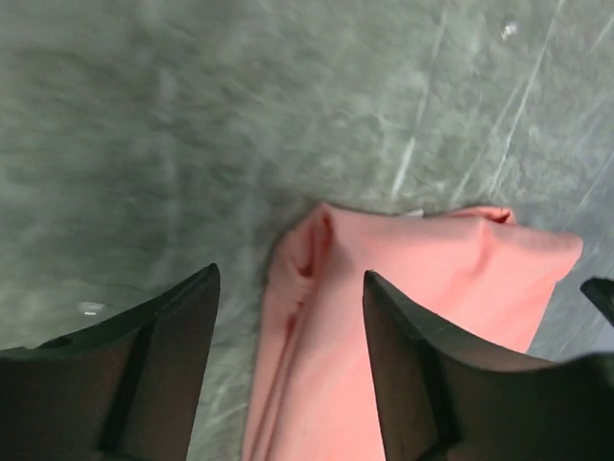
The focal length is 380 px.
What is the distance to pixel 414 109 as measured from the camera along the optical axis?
197 mm

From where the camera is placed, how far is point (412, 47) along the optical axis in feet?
0.59

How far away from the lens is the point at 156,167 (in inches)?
5.41

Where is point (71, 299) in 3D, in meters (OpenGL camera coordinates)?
(-0.087, -0.025, -0.139)

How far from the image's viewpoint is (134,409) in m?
0.08

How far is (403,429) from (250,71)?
0.13 metres

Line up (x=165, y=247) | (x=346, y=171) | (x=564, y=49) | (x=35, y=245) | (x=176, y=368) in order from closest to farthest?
(x=176, y=368) → (x=35, y=245) → (x=165, y=247) → (x=346, y=171) → (x=564, y=49)

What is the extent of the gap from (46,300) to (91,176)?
0.05 meters

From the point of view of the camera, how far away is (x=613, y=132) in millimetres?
344

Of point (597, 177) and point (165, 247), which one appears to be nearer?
point (165, 247)

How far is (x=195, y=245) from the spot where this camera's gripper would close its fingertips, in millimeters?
43

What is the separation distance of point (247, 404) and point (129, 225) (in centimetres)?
13.2

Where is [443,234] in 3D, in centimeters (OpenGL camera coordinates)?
(7.8, -0.1, -21.2)

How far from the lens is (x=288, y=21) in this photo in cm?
14.3

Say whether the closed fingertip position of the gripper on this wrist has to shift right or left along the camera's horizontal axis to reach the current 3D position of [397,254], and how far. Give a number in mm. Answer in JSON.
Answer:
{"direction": "right", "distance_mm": 52}

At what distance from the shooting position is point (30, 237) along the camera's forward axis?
124mm

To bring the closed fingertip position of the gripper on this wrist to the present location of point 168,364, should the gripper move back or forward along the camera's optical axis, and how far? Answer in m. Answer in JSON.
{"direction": "back", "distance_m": 0.054}

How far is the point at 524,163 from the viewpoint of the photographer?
0.28m

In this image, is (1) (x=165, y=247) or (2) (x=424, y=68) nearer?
(1) (x=165, y=247)

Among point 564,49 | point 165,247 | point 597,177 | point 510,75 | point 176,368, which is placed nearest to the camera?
point 176,368

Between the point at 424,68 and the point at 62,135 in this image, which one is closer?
the point at 62,135

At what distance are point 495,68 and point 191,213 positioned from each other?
19.4cm

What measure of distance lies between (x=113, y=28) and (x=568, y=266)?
0.32 m

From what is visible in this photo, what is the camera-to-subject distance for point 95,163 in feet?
0.41

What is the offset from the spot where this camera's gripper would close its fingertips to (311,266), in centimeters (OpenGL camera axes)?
(0.9, 0.2, -3.1)

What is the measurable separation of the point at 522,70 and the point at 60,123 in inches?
9.97

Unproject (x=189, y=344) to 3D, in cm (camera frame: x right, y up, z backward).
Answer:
(-3.5, -3.3, -11.2)
